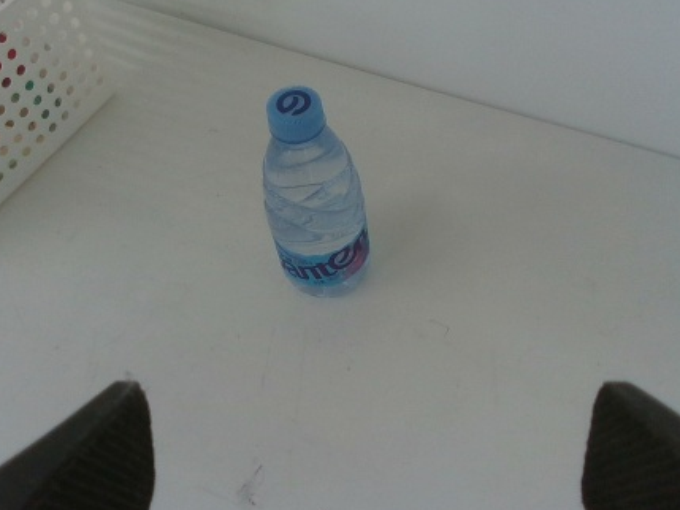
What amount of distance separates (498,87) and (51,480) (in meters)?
0.584

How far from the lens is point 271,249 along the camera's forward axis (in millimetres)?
555

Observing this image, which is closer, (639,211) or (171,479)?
(171,479)

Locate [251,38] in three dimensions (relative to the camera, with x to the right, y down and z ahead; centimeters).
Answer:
(-8.6, -21.1, 69.5)

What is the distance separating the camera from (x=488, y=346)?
498 millimetres

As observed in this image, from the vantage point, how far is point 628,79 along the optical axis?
54.6 centimetres

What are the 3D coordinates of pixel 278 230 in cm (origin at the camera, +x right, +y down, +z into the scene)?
(-4.0, -1.6, 46.5)

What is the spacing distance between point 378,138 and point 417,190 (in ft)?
0.217

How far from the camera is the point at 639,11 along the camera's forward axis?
0.497 m

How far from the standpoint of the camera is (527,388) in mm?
479

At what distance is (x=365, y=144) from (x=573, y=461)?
0.302 metres

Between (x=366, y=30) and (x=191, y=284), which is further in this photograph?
(x=366, y=30)

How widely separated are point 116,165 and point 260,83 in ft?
0.499

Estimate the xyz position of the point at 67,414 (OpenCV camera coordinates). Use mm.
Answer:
(-186, 108, 490)

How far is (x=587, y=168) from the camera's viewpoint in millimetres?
584

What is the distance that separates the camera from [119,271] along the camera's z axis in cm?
55.2

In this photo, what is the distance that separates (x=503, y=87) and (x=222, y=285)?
11.49 inches

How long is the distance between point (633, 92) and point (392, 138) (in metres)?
0.191

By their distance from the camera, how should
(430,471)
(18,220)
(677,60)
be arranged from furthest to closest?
(18,220)
(677,60)
(430,471)

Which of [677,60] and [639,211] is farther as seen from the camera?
[639,211]

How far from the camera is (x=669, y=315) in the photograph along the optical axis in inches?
19.75

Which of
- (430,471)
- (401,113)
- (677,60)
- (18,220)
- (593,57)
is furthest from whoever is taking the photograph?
(401,113)

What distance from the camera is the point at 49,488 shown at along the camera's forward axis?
83 millimetres
